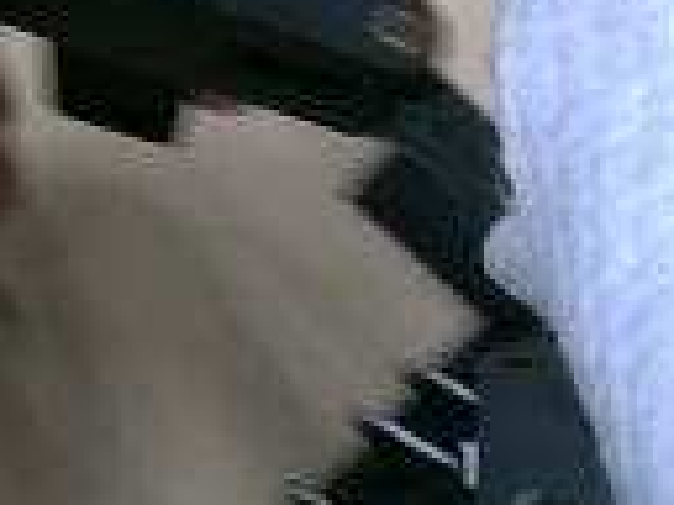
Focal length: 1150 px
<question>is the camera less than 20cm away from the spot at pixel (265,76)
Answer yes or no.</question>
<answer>Yes</answer>
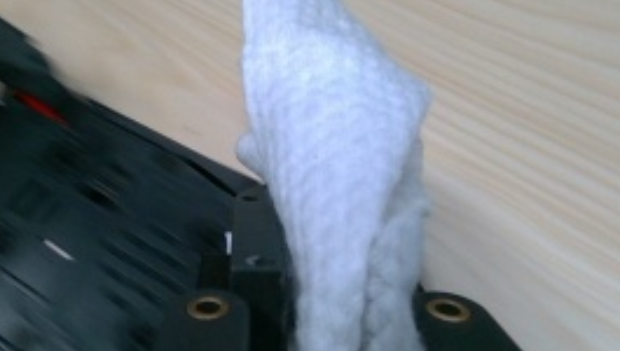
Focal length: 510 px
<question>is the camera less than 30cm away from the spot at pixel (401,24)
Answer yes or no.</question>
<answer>Yes</answer>
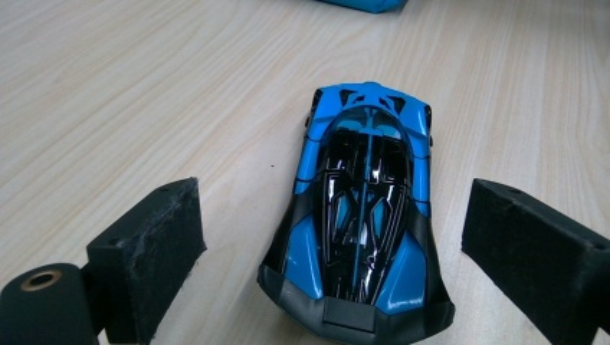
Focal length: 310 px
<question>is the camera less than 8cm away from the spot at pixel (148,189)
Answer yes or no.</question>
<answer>No</answer>
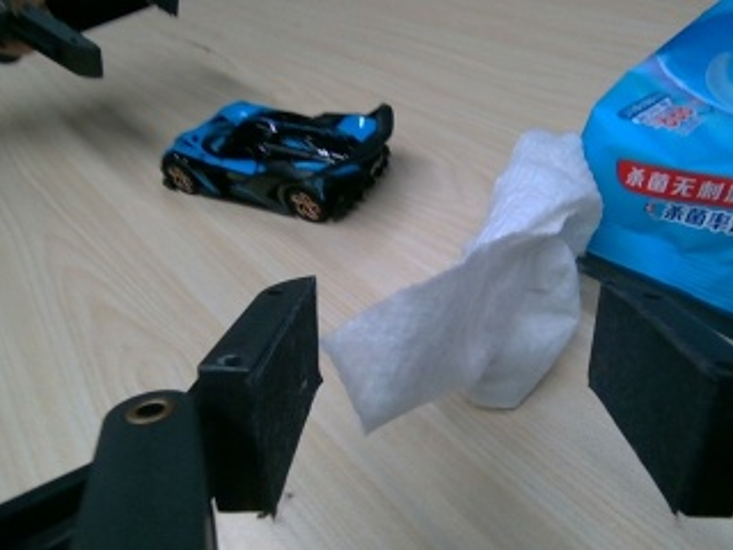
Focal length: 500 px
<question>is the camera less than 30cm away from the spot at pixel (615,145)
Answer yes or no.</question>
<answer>Yes</answer>
